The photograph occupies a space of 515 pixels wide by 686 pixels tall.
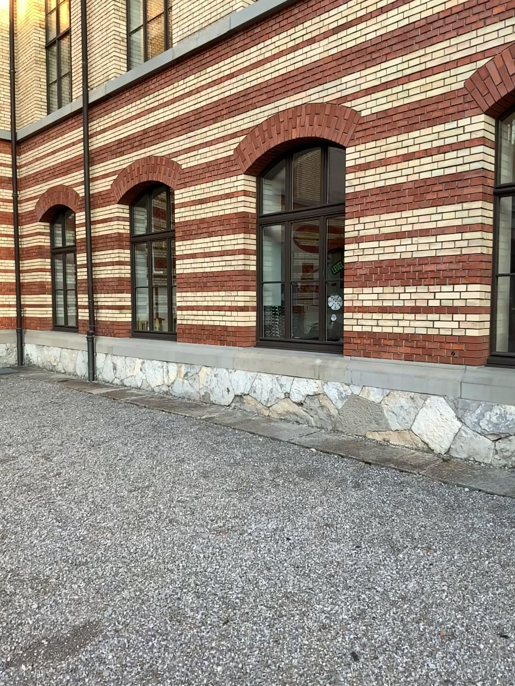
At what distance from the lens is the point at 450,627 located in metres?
2.72

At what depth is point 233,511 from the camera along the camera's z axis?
4.17 m

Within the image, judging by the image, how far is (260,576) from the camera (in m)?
3.21

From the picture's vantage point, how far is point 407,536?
12.3 ft

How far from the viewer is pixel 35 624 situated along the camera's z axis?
2.75m

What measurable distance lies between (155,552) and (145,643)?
930 mm

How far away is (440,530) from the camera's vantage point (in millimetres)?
3820

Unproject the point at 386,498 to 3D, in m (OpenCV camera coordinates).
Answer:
(1.01, 1.27, 4.43)

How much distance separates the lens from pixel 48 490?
451 cm

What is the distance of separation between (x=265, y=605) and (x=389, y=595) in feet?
2.17

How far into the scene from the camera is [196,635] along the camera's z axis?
8.74 ft

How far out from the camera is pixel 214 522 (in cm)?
398

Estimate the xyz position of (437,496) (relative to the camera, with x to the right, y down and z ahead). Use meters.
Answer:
(1.42, 1.26, 4.47)

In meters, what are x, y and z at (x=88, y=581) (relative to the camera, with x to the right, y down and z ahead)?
(-0.93, 1.37, 3.16)
